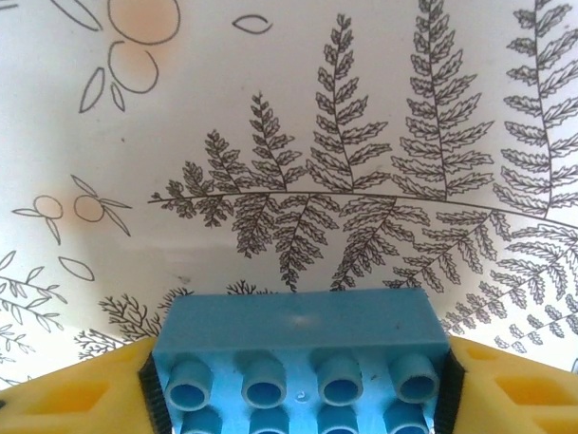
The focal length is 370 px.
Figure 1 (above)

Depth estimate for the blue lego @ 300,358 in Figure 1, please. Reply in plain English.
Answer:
From the lens, the blue lego @ 300,358 in Figure 1 is about 8.0 centimeters away.
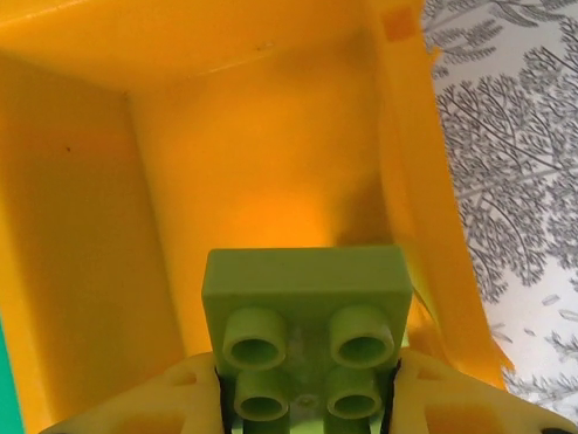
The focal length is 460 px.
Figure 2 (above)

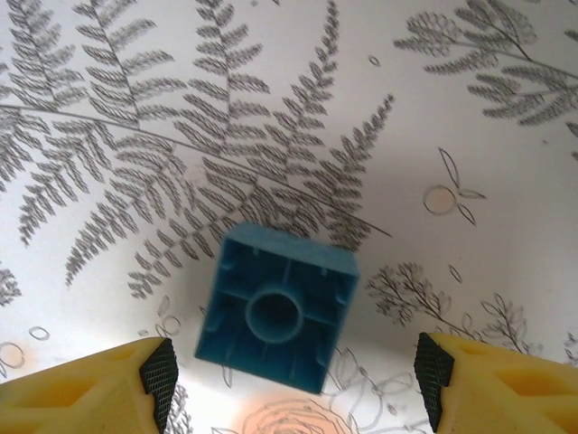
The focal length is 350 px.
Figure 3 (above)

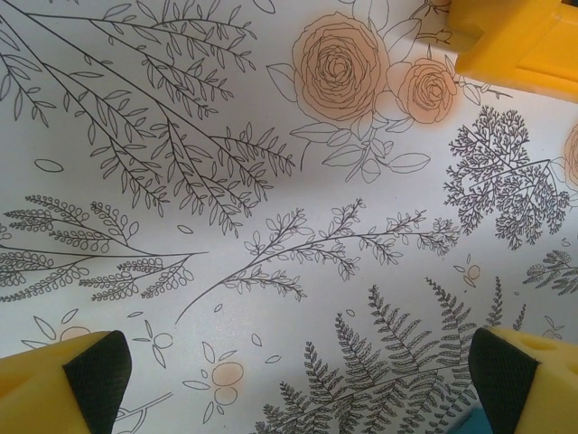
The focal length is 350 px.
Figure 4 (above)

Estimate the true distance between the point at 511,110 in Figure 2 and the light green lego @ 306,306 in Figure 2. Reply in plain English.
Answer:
The straight-line distance between the point at 511,110 in Figure 2 and the light green lego @ 306,306 in Figure 2 is 13.2 centimeters.
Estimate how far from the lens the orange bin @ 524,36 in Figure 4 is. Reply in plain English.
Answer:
Relative to the camera, the orange bin @ 524,36 in Figure 4 sits at a depth of 11.0 centimeters.
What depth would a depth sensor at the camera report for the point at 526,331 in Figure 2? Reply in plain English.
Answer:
The distance between the lens and the point at 526,331 in Figure 2 is 17.1 centimeters.
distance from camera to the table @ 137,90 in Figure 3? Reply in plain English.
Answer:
The camera sees the table @ 137,90 in Figure 3 at a depth of 9.8 centimeters.
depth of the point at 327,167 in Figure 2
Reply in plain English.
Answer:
The point at 327,167 in Figure 2 has a depth from the camera of 17.7 centimeters.
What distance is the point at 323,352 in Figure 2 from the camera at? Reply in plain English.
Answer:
The depth of the point at 323,352 in Figure 2 is 7.9 centimeters.
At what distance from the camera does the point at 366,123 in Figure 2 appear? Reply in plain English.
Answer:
The estimated depth of the point at 366,123 in Figure 2 from the camera is 17.3 centimeters.
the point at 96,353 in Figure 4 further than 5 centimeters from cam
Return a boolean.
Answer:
True
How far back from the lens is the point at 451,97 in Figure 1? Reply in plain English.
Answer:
The distance from the camera to the point at 451,97 in Figure 1 comes out to 7.4 centimeters.
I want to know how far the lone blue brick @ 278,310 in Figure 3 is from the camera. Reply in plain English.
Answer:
The z-distance from the camera to the lone blue brick @ 278,310 in Figure 3 is 9.1 centimeters.
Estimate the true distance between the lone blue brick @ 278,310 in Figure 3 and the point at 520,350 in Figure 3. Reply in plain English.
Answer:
The lone blue brick @ 278,310 in Figure 3 and the point at 520,350 in Figure 3 are 7.2 centimeters apart.
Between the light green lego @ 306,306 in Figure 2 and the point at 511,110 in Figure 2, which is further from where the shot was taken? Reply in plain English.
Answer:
Comparing the point at 511,110 in Figure 2 with the light green lego @ 306,306 in Figure 2, the object at greater depth is the point at 511,110 in Figure 2.
